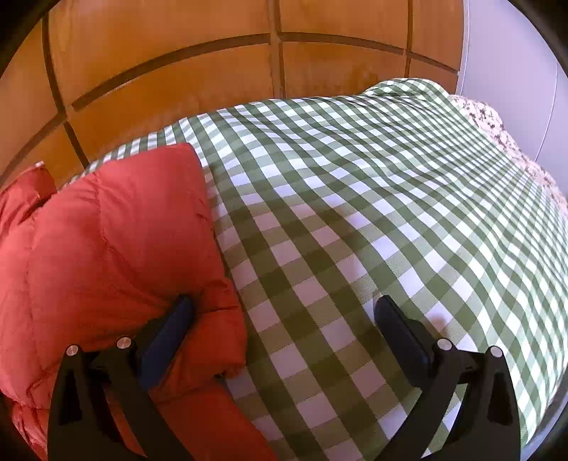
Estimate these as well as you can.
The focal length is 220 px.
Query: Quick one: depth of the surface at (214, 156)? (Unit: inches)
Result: Approx. 8.0 in.
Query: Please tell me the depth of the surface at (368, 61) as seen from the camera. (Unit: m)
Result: Approx. 0.338 m.
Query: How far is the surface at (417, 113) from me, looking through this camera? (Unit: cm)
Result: Approx. 28.4 cm.
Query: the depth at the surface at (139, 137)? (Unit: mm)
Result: Approx. 287 mm.
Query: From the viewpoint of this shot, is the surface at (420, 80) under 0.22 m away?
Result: No.
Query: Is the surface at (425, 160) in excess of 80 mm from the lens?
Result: Yes.
